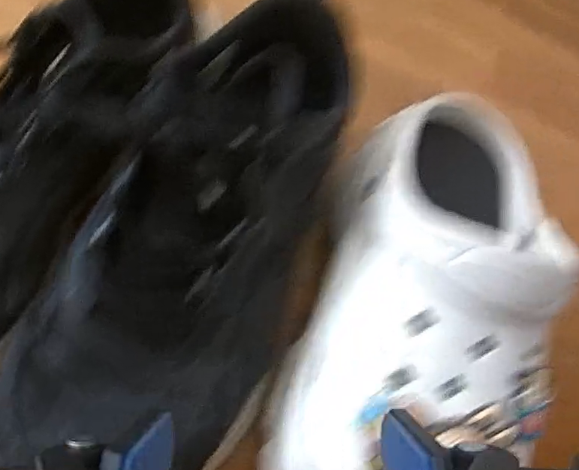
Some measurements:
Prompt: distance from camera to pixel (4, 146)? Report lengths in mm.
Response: Around 227 millimetres.

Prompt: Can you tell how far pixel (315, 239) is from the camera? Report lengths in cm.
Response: Around 29.8 centimetres.

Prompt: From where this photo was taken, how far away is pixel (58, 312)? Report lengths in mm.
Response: Around 209 millimetres.

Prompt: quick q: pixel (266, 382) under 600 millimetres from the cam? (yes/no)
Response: Yes.

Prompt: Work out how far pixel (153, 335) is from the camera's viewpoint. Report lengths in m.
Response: Around 0.215 metres.

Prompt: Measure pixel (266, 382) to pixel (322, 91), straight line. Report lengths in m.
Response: Around 0.140 metres.

